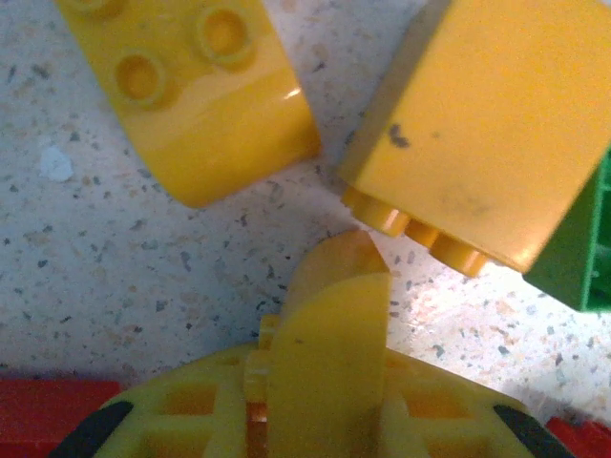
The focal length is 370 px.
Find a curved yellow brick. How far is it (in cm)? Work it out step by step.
Location: (191, 95)
Edge pixels: (114, 109), (277, 36)
Apparent span = √((277 − 114)² + (109 − 36)²) = 179 px
Real span ≈ 3.1 cm
Depth = focal length × real span / apparent span = 370 × 3.1 / 179 = 6.4 cm
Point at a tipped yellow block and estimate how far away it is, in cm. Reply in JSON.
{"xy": [487, 135], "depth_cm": 5.4}
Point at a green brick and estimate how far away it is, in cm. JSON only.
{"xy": [584, 250], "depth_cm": 6.8}
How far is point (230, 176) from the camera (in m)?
0.07
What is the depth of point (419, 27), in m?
0.07
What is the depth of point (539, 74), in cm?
5.2
